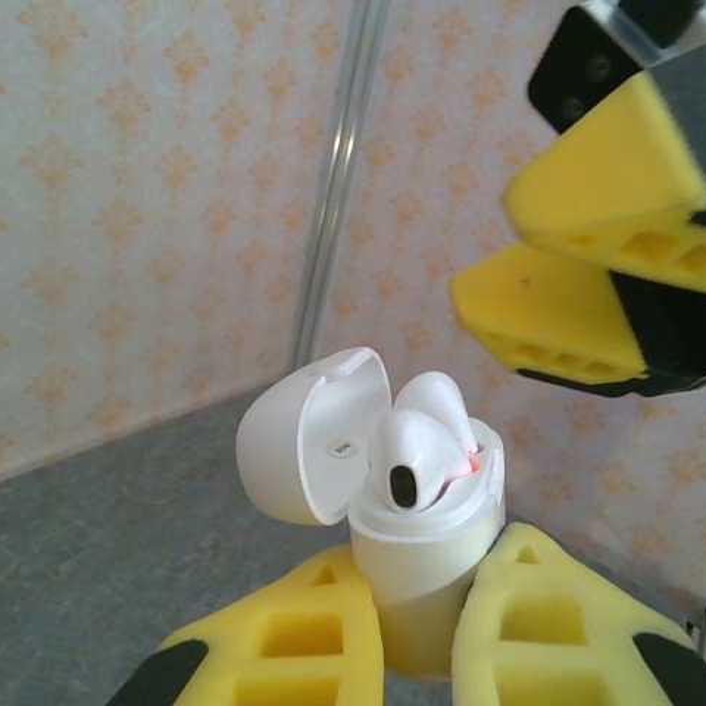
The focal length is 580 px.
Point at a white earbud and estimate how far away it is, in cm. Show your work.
Pixel: (415, 455)
Edge pixels: (379, 420), (440, 494)
Size in the image = √((440 − 379)² + (494 − 420)²) = 96 px
Real size ≈ 1.3 cm
Distance = focal length × real size ÷ size in the image = 580 × 1.3 ÷ 96 = 7.9 cm
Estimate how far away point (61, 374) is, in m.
0.663
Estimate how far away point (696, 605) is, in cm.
77.2
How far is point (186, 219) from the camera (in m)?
0.723
